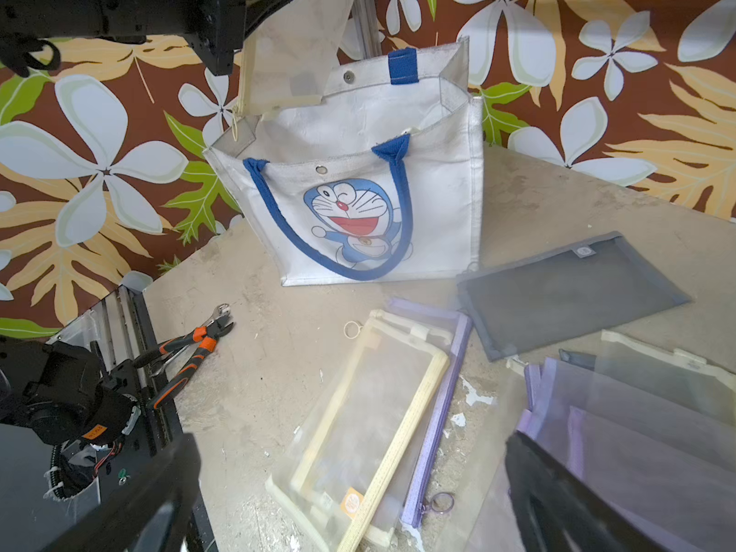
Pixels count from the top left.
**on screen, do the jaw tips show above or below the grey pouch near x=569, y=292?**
below

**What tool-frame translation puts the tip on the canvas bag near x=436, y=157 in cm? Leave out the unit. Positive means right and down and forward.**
8.4, -4.7, 26.8

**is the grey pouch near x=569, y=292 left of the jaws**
no

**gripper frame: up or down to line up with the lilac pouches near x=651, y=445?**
down

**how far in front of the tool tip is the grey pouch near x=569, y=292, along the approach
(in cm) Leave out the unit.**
28.2

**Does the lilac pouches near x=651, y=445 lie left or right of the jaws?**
right

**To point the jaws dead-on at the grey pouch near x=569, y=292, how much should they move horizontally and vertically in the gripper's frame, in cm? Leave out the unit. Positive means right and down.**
27.5, 10.5

